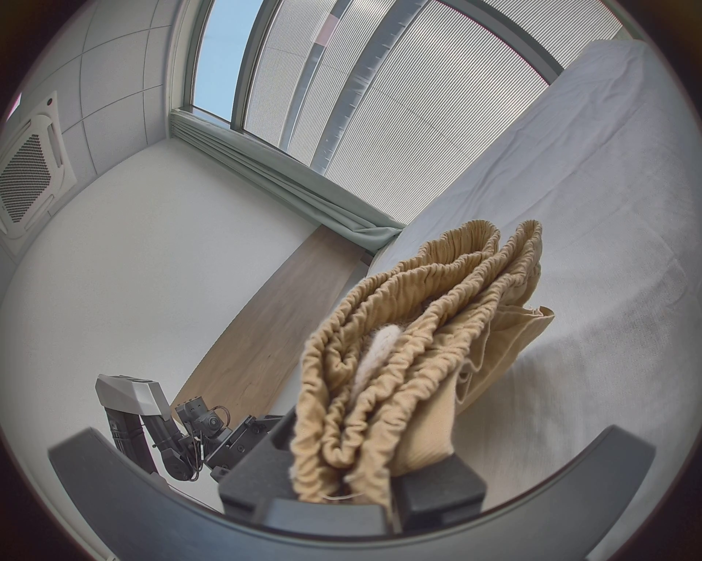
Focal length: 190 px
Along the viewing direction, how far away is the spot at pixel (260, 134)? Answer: Approx. 117.1cm.
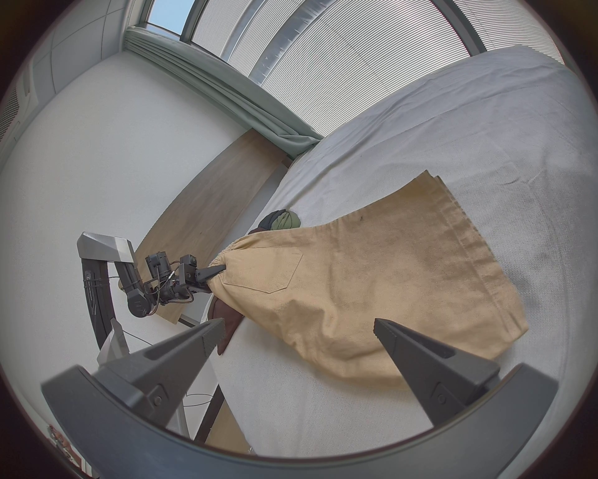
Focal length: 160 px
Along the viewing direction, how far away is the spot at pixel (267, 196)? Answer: Approx. 116.2cm.
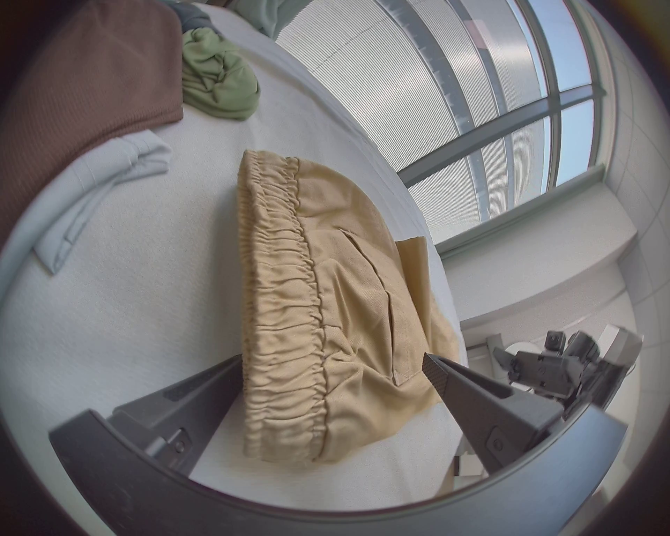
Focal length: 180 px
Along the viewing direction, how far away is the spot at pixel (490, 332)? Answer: Approx. 176.0cm.
